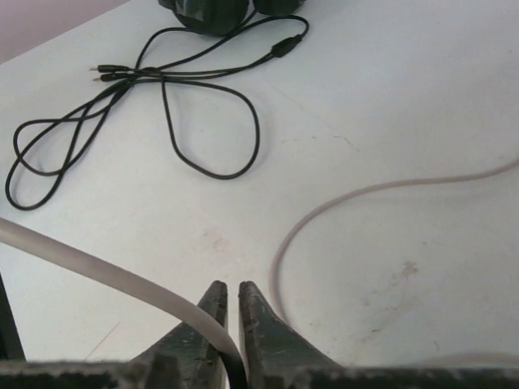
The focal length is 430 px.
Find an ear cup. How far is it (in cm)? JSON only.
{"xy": [214, 20], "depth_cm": 43.3}
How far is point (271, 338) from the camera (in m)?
0.093
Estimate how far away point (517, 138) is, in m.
0.340
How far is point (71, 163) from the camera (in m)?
0.411
